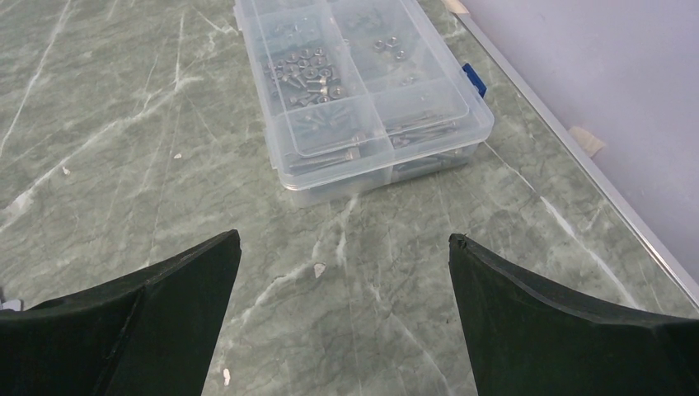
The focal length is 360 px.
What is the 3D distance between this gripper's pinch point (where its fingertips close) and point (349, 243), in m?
0.076

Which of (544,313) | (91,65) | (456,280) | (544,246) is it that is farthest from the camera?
(91,65)

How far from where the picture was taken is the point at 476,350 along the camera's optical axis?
11.5 centimetres

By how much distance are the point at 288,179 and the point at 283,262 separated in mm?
53

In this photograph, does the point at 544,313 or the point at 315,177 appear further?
the point at 315,177

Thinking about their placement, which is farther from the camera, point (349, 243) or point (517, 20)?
point (517, 20)

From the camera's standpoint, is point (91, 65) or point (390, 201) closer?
point (390, 201)

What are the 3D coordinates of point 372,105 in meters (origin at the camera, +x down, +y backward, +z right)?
(-0.057, -0.226, 0.010)

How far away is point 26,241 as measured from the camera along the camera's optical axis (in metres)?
0.223

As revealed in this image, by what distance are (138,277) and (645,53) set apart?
11.96 inches

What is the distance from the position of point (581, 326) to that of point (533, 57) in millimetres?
321

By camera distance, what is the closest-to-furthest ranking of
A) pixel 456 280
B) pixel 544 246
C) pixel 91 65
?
pixel 456 280
pixel 544 246
pixel 91 65

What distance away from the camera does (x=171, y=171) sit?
25.0cm

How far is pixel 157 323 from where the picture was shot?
0.089 m

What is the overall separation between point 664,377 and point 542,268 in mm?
184

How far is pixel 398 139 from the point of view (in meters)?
0.218

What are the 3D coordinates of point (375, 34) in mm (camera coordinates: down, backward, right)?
(-132, -291, 16)

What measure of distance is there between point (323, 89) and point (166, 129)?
122 mm

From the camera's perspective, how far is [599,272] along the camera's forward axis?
0.710 feet

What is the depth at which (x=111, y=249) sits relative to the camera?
0.726 ft

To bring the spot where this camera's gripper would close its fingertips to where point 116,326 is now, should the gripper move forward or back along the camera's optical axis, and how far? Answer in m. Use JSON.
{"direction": "back", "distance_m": 0.075}

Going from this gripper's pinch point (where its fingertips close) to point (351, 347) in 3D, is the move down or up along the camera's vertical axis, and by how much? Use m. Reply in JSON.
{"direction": "down", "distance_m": 0.064}

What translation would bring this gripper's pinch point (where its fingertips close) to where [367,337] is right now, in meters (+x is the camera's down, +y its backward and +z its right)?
(0.059, -0.048, 0.012)

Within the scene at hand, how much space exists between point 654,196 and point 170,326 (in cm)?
31.2

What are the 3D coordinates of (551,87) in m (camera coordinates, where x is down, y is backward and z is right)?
(-0.096, -0.311, 0.171)

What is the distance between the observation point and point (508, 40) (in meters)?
0.343

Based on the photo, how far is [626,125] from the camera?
0.259m
